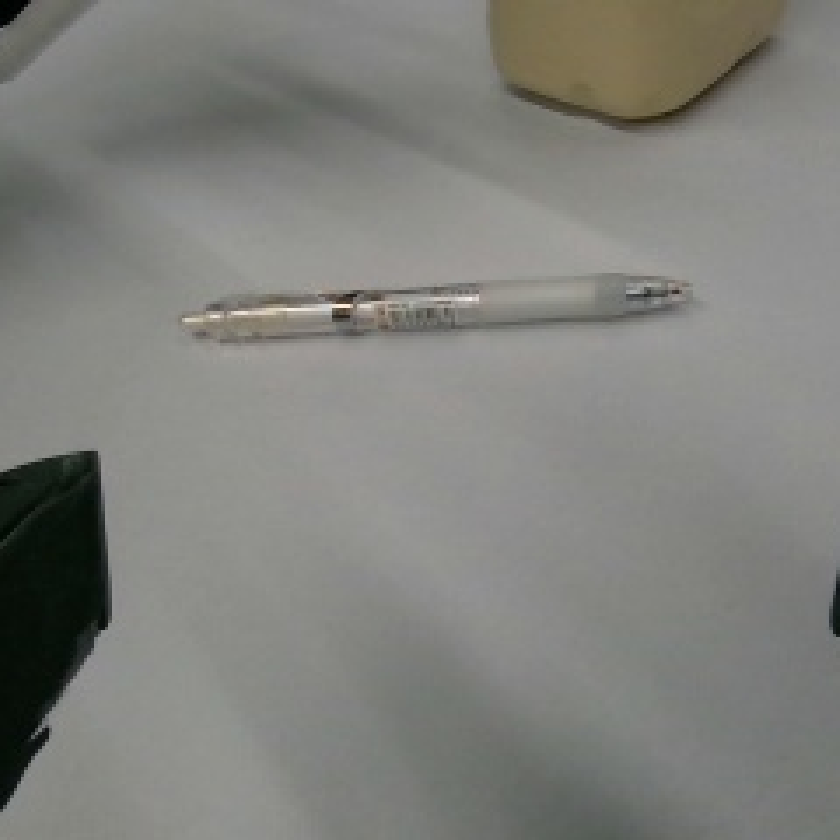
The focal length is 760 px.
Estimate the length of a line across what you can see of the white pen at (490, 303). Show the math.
Physical size ≈ 14.6 cm
Edges: (183, 321), (686, 292)
Size in the image = √((686 − 183)² + (321 − 292)²) = 504 px
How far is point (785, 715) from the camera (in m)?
0.13
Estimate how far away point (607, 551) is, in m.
0.16
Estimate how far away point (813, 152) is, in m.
0.22
